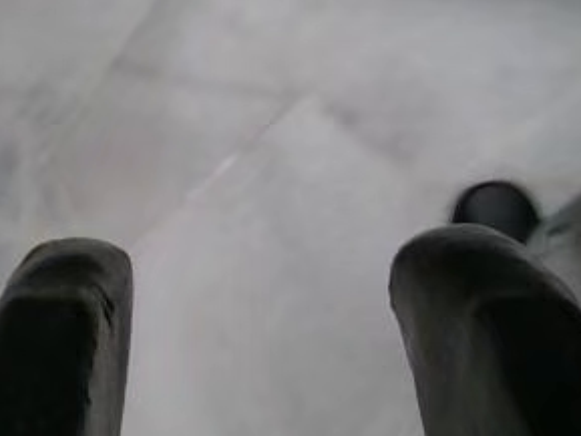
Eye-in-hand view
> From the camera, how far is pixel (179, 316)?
About 622 mm.
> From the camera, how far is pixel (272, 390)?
About 618 mm.
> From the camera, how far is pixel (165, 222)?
About 622 mm.
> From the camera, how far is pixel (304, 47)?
About 614 mm.
